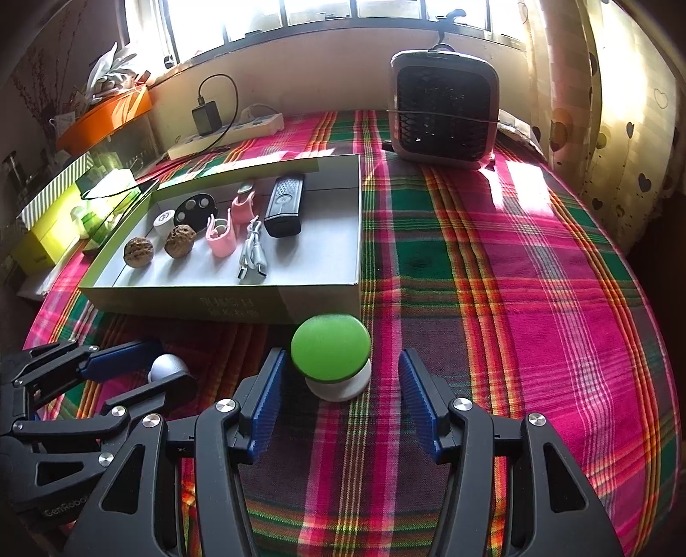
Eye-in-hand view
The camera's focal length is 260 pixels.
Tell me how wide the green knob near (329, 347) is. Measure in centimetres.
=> 3.3 centimetres
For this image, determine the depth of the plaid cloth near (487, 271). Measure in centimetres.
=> 16.0 centimetres
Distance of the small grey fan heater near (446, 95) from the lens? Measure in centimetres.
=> 19.0 centimetres
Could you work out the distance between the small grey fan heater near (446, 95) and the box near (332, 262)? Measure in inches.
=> 7.9 inches
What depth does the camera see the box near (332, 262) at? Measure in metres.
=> 0.176 metres
